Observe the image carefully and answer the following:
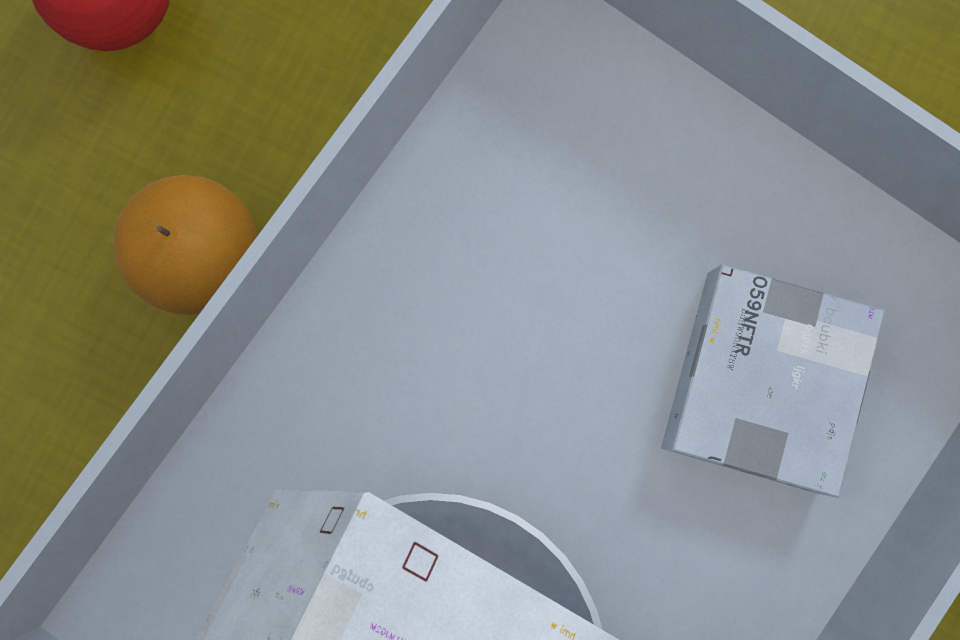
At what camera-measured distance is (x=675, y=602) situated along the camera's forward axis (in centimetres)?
44.4

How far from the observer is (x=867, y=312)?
429 millimetres

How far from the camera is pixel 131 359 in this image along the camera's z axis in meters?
0.458

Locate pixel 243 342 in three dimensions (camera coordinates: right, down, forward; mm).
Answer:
(-107, 10, 445)

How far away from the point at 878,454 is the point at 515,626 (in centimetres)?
23.1

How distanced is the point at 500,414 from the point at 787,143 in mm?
187

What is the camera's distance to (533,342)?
456 mm

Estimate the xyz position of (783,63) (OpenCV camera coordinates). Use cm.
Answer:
(12.9, -10.9, 41.8)

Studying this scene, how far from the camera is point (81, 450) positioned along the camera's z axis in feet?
1.487

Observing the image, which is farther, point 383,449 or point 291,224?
point 383,449

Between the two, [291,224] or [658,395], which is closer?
[291,224]

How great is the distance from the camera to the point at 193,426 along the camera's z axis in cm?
45.2

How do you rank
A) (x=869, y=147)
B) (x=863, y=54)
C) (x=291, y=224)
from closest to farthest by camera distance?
(x=291, y=224) → (x=869, y=147) → (x=863, y=54)

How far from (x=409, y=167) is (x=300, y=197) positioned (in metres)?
0.087

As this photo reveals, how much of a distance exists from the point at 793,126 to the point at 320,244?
229mm

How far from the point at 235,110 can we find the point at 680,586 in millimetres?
304

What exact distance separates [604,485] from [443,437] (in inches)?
3.03

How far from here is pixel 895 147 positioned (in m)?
0.421

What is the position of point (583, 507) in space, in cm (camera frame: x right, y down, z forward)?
(4.7, 8.6, 44.8)

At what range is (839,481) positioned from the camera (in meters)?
0.421

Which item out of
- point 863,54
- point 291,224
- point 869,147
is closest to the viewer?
point 291,224

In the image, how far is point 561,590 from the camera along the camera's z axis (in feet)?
1.379
